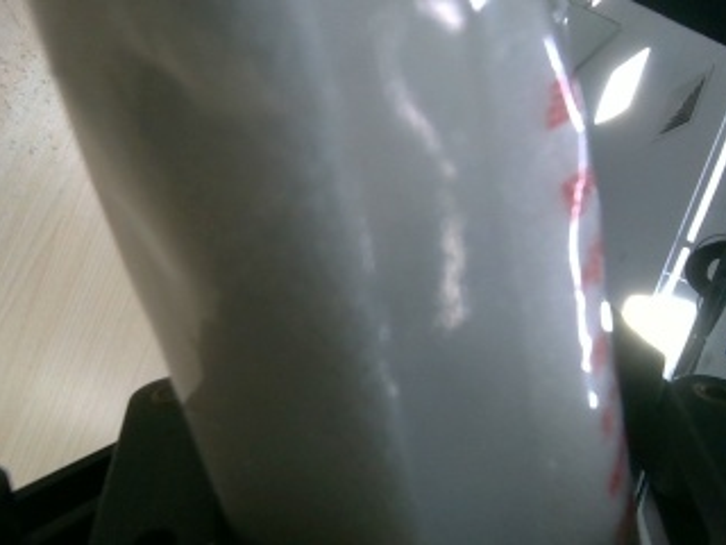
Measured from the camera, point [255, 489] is 5.8 cm away.
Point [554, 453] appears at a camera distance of 6.1 cm.
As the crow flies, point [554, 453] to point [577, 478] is 0.5 cm.
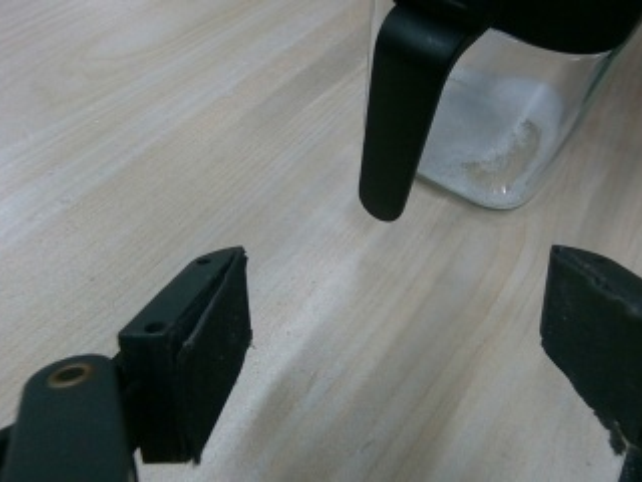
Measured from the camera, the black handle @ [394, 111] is 10.5 cm away.
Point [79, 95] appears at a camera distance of 19.8 cm.
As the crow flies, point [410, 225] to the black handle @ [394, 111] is 5.8 cm.
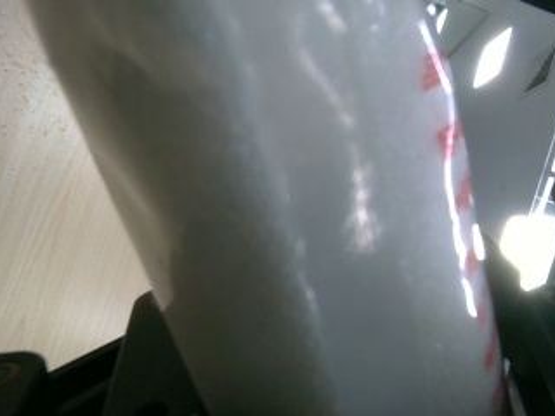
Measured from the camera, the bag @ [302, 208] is 5.4 cm away.
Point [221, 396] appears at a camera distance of 6.1 cm.
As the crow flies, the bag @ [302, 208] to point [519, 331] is 4.9 cm.
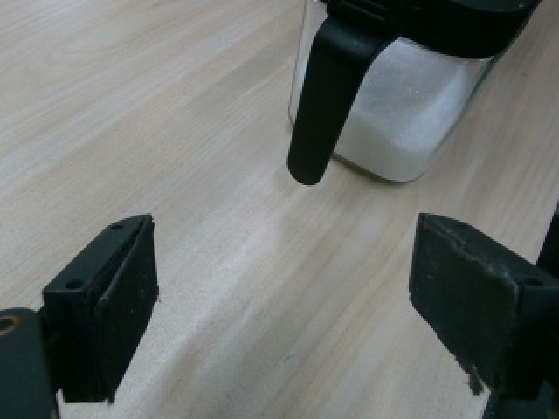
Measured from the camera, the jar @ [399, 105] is 14.4 cm away.
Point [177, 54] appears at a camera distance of 22.0 cm.
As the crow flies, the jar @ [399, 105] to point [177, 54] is 14.0 cm.
